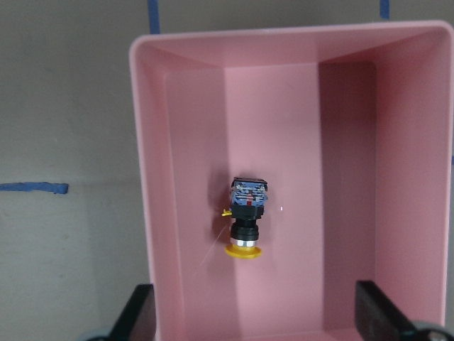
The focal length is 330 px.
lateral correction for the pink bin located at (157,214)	Left
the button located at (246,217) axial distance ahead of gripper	16 cm
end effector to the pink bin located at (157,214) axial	11 cm
